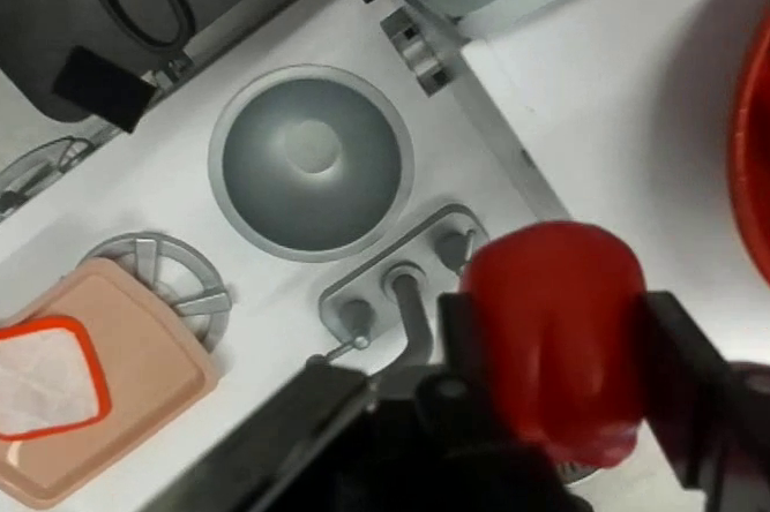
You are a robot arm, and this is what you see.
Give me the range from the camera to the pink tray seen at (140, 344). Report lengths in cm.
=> Around 69.9 centimetres.
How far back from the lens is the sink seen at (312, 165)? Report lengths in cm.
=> It's 69.4 centimetres away.
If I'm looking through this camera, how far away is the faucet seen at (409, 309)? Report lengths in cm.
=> Roughly 66.0 centimetres.
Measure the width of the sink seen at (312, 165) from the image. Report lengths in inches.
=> roughly 6.3 inches
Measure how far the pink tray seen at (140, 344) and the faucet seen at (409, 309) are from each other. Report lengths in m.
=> Best guess: 0.228 metres.
